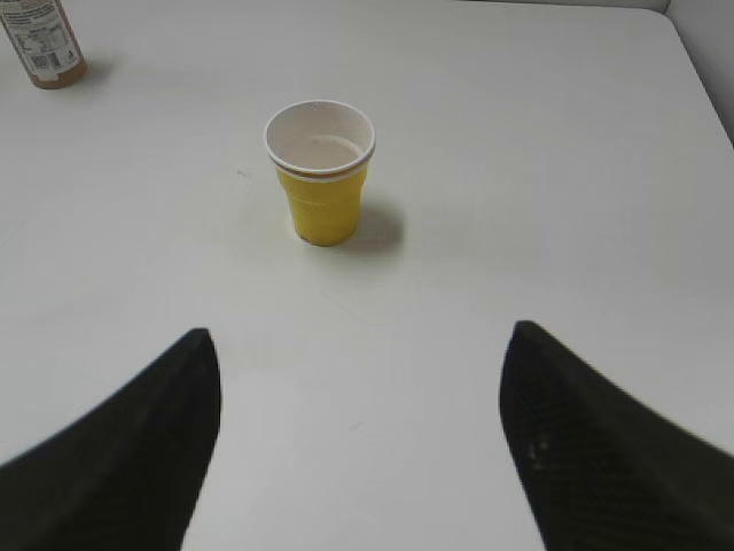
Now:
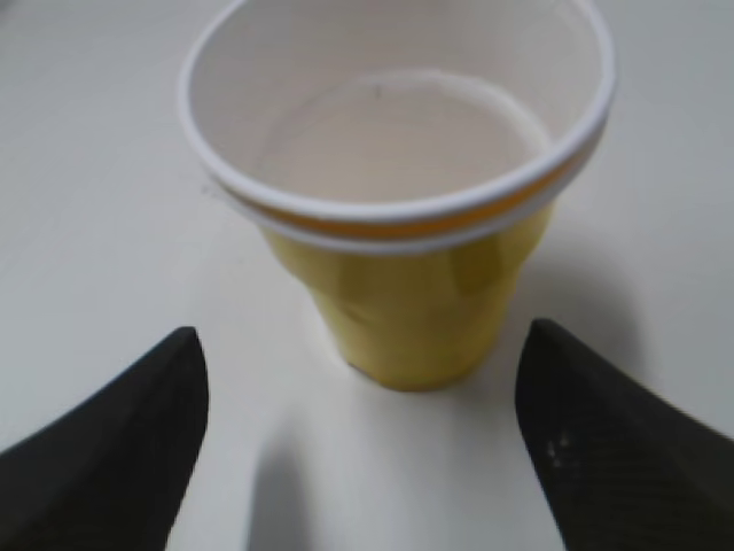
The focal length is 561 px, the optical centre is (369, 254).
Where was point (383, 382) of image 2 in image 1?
[313, 243]
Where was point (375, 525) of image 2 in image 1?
[309, 282]
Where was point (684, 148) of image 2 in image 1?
[437, 169]
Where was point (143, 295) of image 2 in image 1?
[217, 214]
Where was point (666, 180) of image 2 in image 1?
[427, 181]
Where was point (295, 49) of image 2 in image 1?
[291, 127]
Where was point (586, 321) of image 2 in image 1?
[388, 227]
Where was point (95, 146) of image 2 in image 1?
[184, 153]
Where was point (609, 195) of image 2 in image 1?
[405, 185]
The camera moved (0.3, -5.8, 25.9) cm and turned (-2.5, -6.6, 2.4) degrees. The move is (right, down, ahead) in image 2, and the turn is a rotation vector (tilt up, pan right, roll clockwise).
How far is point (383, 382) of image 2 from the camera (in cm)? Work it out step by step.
In image 1: (313, 243)
Lens distortion: small
With the camera's turn undone = (313, 243) rotated by (2.5, 6.6, -2.4) degrees = (377, 220)
Disparity in y = 220 - 382 = -162 px
Pixels from centre = 220 - 254 = -34 px
Depth = (focal length * move down - pixels from centre * move ahead) / disparity = (561 * (-5.8) - (-34) * 25.9) / (-162) = (-3253.8 - (-880.6)) / (-162) = -2373.2 / (-162) = 14.6 cm
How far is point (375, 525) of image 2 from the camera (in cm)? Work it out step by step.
In image 1: (309, 282)
Lens distortion: small
With the camera's turn undone = (309, 282) rotated by (2.5, 6.6, -2.4) degrees = (375, 259)
Disparity in y = 259 - 525 = -266 px
Pixels from centre = 259 - 254 = 5 px
Depth = (focal length * move down - pixels from centre * move ahead) / disparity = (561 * (-5.8) - 5 * 25.9) / (-266) = (-3253.8 - 129.5) / (-266) = -3383.3 / (-266) = 12.7 cm
